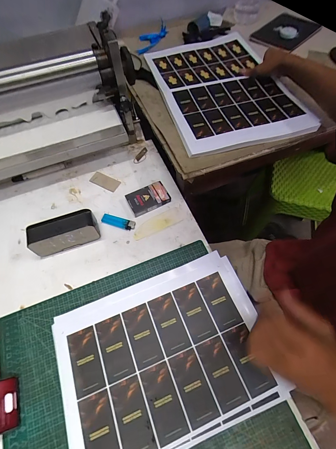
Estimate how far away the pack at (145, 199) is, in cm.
57.8
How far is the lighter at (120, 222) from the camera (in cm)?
55.8
